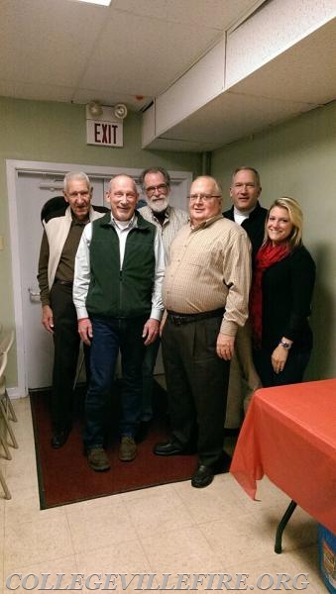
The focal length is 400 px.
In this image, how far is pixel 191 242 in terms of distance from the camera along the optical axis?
2025 mm

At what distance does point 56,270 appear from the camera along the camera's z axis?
2.39 m

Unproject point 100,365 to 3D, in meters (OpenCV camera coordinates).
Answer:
(-0.37, 0.38, 2.19)

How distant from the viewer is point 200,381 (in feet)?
6.79

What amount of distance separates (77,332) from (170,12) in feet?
5.70

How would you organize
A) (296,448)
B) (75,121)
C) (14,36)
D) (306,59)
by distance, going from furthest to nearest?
(75,121) → (14,36) → (306,59) → (296,448)

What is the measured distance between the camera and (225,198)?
10.8ft

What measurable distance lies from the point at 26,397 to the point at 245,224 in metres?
2.23

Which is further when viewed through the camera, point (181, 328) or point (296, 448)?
point (181, 328)

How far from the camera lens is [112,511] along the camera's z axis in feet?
6.27

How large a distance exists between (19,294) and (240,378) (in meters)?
1.82

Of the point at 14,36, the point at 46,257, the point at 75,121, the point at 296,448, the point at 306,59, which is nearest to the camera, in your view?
the point at 296,448

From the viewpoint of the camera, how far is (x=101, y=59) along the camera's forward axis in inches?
89.9

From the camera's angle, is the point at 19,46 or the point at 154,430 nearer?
the point at 19,46

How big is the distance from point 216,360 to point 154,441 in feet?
2.81

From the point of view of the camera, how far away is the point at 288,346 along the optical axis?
1988 millimetres

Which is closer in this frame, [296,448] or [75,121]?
[296,448]

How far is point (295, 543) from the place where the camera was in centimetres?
171

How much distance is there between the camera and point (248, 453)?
60.7 inches

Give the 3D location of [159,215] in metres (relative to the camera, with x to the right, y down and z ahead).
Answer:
(-0.06, -0.52, 2.51)

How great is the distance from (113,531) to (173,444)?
2.29ft

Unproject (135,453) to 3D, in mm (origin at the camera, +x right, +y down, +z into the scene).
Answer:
(-195, 938, 2359)

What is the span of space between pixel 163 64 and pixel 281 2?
885 millimetres
